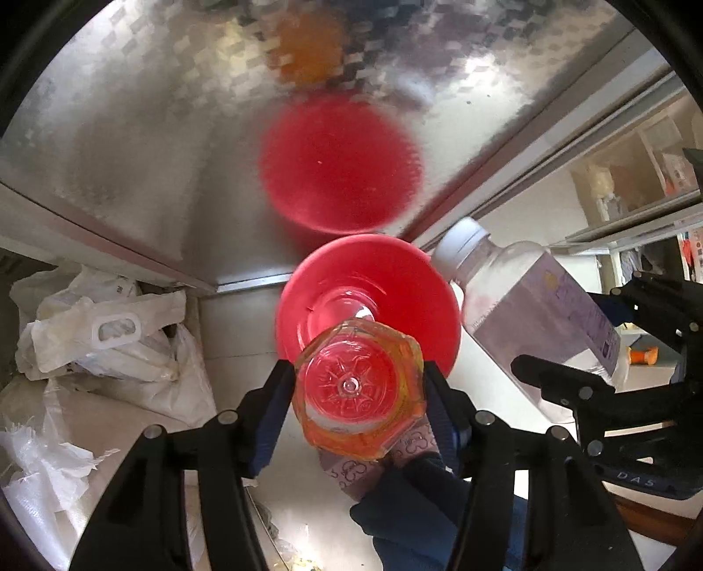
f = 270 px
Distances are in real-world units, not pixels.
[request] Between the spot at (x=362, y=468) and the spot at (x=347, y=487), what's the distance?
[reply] 2.0 inches.
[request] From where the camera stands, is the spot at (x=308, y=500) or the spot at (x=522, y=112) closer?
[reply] The spot at (x=522, y=112).
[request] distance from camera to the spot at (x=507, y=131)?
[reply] 5.4 inches.
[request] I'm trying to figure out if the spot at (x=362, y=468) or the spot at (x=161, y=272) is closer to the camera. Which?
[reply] The spot at (x=161, y=272).
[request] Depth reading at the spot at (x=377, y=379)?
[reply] 4.4 inches.
